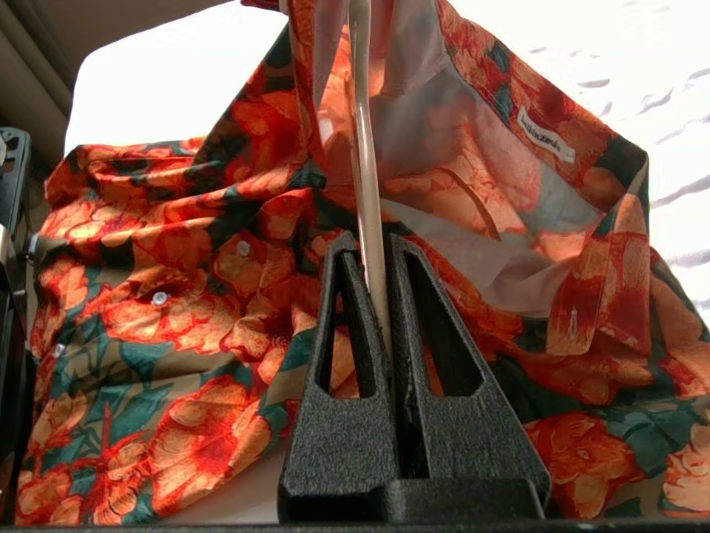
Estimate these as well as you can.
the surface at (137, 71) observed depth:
717 millimetres
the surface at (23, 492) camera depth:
356 millimetres
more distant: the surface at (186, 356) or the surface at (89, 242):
the surface at (89, 242)
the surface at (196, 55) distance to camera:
714 millimetres
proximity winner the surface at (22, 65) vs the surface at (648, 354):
the surface at (648, 354)
